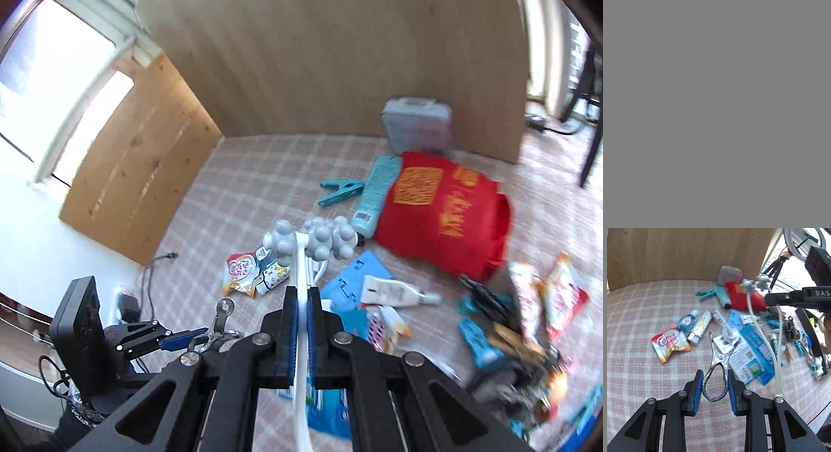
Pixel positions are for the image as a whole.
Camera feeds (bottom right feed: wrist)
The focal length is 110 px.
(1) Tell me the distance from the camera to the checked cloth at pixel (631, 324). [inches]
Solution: ~6.5 inches
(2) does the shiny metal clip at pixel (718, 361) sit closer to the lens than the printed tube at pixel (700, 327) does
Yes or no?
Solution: Yes
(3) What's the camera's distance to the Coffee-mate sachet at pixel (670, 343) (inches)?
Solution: ~6.5 inches
